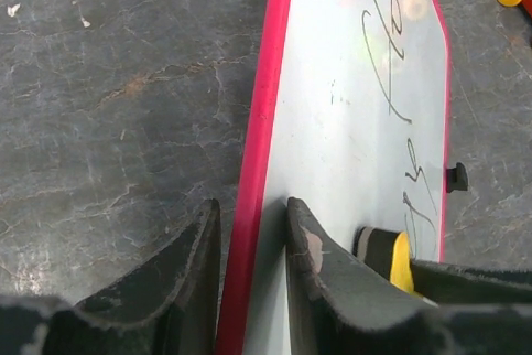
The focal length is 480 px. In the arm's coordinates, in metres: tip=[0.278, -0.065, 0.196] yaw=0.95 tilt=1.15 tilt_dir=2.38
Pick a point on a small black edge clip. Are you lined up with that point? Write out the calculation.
Small black edge clip: at (456, 176)
Going straight down, the gripper lands at: (252, 211)
Gap right in the image: about 0.219 m
Gap up in the image: about 0.053 m
Image right, in the arm's axes = (cos(yaw), sin(yaw)) = (cos(0.95), sin(0.95)) = (0.582, 0.813)
Image up, in the arm's axes = (-sin(yaw), cos(yaw)) = (-0.813, 0.582)
Move = gap right * image right + gap up * image up = 0.219 * (0.582, 0.813) + 0.053 * (-0.813, 0.582) = (0.084, 0.209) m
Target = tip + move = (0.278, -0.065) + (0.084, 0.209) = (0.362, 0.144) m
Length of the move = sqrt(0.084^2 + 0.209^2) = 0.225 m
Lined up (within 0.02 m)? 0.225 >= 0.02, so no
